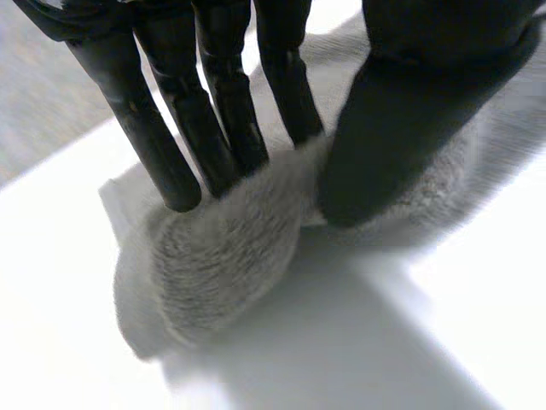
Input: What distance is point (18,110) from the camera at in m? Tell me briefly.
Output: Close to 0.564 metres.
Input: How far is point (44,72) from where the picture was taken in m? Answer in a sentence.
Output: The camera is 0.558 metres from point (44,72).
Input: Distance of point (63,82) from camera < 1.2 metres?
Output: Yes
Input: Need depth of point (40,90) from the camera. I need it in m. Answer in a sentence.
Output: The camera is 0.566 metres from point (40,90).
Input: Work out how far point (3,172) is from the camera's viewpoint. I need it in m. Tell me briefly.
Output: Close to 0.591 metres.
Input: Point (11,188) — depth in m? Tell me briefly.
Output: 0.558 metres or so.
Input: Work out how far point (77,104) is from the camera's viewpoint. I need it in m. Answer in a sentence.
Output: I'd say 0.598 metres.
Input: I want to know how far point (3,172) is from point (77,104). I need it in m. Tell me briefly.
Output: About 0.176 metres apart.
